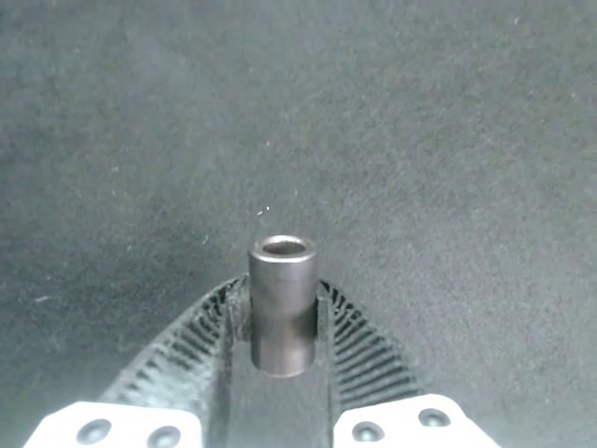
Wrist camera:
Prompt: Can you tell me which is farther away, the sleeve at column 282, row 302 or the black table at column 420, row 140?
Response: black table

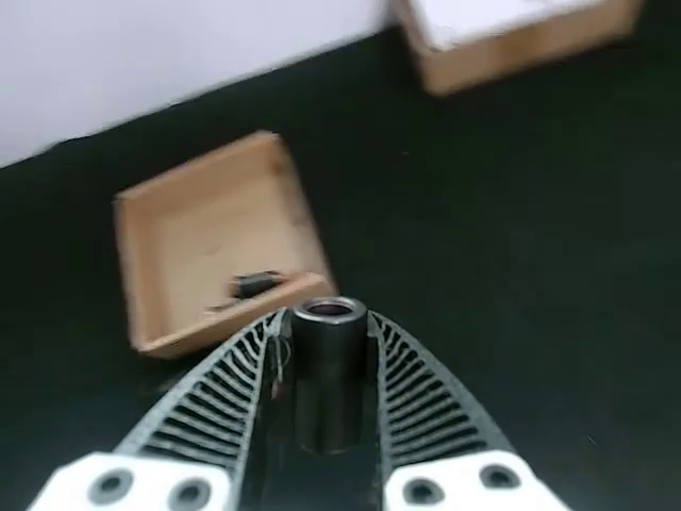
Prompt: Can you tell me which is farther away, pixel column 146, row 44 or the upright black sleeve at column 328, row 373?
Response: pixel column 146, row 44

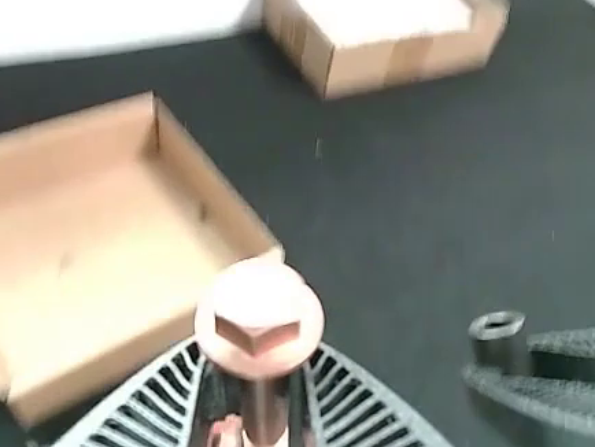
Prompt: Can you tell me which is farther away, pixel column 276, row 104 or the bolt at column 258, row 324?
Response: pixel column 276, row 104

